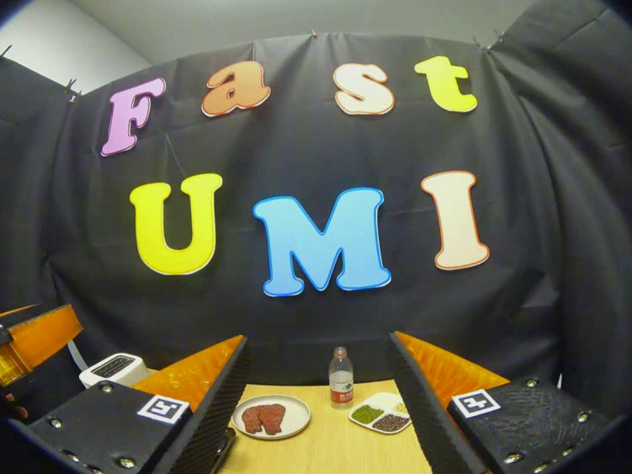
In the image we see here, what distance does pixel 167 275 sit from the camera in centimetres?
74.5

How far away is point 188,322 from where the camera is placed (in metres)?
0.74

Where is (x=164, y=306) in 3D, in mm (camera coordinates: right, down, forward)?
(-486, 259, 744)

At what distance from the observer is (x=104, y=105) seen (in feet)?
2.46

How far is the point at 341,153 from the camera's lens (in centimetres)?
72.4

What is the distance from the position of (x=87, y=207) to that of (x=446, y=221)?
1.24 meters

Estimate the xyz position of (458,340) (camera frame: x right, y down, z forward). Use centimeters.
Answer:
(42.4, 35.3, 67.0)

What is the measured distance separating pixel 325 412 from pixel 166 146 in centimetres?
103.4

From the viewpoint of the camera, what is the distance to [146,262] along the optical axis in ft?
2.45

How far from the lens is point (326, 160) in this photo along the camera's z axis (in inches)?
28.61

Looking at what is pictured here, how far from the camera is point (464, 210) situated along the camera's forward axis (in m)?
0.68

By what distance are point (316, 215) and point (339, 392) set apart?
20.93 inches

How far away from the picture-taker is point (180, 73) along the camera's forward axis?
30.09 inches

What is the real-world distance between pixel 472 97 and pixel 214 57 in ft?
3.16

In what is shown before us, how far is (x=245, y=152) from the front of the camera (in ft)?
2.44

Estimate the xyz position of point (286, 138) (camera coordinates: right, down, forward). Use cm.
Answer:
(-8.6, -32.6, 73.6)

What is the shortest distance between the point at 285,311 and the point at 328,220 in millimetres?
312

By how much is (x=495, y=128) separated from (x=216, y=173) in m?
0.91
